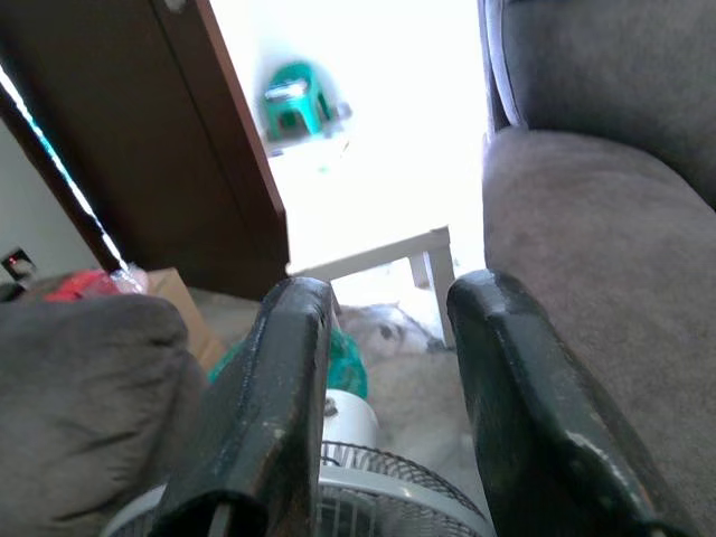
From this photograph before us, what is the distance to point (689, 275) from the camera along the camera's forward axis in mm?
340

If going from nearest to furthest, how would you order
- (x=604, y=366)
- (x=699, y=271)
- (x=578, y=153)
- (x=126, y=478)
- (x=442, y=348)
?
(x=604, y=366) → (x=699, y=271) → (x=126, y=478) → (x=578, y=153) → (x=442, y=348)

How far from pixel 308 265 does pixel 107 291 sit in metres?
0.362

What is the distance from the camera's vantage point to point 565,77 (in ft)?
2.012

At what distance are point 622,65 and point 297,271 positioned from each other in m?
0.621

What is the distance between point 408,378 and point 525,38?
71.1 cm

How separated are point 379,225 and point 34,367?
0.669 metres

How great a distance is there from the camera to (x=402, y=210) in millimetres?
1002

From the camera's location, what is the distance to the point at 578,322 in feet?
1.051

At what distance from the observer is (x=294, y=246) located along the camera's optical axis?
97.5cm

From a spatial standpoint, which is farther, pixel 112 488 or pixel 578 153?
pixel 578 153

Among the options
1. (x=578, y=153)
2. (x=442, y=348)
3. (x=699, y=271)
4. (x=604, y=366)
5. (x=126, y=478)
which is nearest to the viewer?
(x=604, y=366)

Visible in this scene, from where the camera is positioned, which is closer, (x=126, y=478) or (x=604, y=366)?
(x=604, y=366)

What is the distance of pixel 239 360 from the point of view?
0.219ft

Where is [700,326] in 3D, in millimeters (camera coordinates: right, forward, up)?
(220, 294, -40)

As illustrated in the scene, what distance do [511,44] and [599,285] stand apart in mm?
456

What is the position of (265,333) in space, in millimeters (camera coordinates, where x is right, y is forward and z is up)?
(-15, 70, -11)

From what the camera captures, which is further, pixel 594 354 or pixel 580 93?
pixel 580 93

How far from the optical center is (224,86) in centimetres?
98.3

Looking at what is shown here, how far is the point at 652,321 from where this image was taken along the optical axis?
0.302 meters

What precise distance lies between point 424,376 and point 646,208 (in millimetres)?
681

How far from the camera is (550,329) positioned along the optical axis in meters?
0.072

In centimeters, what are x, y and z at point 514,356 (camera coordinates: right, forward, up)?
(2.2, 6.7, -1.3)
